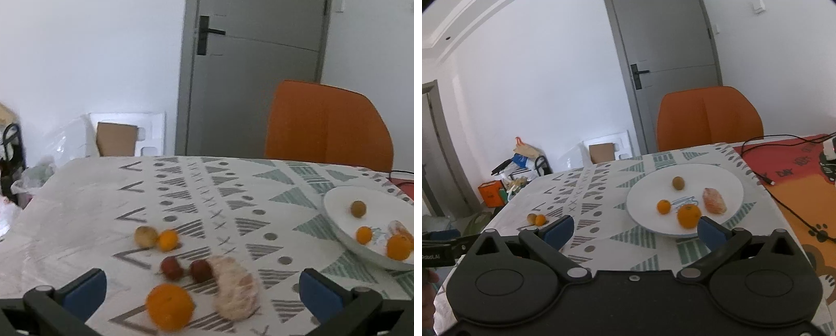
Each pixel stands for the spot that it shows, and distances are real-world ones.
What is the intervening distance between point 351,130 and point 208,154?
1095 mm

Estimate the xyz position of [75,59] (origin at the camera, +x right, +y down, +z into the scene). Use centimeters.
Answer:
(-76.7, -65.4, 156.8)

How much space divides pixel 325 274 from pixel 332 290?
0.25 m

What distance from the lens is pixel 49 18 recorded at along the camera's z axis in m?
1.44

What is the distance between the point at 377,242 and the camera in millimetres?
383

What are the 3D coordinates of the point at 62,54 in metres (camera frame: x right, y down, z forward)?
(-0.838, -0.688, 1.542)

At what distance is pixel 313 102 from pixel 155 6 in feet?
3.74

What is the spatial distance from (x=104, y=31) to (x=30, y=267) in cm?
159.3

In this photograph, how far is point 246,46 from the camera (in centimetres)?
167.9

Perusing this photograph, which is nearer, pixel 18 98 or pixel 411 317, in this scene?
pixel 411 317

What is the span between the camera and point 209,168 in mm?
569

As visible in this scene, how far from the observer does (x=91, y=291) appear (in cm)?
11.3

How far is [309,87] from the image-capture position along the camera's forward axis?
2.951 feet

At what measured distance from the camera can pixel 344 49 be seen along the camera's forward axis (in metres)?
1.53

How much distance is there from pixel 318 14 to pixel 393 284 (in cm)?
181.7

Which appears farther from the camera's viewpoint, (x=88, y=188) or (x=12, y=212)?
(x=12, y=212)

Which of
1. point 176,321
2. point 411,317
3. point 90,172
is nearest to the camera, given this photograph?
point 411,317

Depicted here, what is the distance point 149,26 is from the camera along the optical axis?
156.6cm

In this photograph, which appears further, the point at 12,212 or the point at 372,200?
the point at 12,212

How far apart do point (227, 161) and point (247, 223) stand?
22.6 cm

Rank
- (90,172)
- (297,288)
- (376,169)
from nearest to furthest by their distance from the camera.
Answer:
(297,288) < (90,172) < (376,169)

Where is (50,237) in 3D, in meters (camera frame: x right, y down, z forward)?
(-0.197, 0.083, 0.334)

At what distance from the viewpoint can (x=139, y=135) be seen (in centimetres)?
177.7
